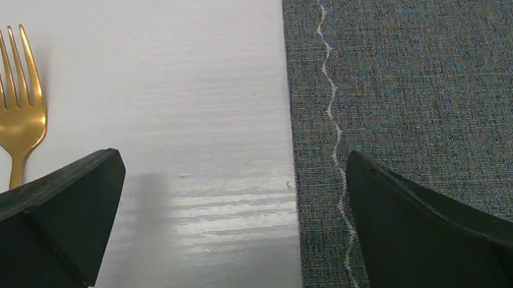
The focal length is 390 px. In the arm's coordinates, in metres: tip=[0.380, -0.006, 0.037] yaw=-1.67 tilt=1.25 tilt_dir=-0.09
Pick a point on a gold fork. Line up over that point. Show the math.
Gold fork: pixel (17, 96)
Spot straight below the gripper: (238, 176)
Offset right in the image ≈ -0.115 m
Offset up in the image ≈ 0.040 m
Image right, in the arm's axes = (cos(yaw), sin(yaw)) = (cos(-1.67), sin(-1.67)) = (-0.099, -0.995)
Image up, in the arm's axes = (-sin(yaw), cos(yaw)) = (0.995, -0.099)
Move = offset right * image right + offset up * image up = -0.115 * (-0.099, -0.995) + 0.040 * (0.995, -0.099) = (0.051, 0.110) m
Target = tip + move = (0.380, -0.006) + (0.051, 0.110) = (0.431, 0.104) m
Length of the move = sqrt(0.051^2 + 0.110^2) = 0.121 m
Already lined up (within 0.02 m)? 0.121 >= 0.02, so no
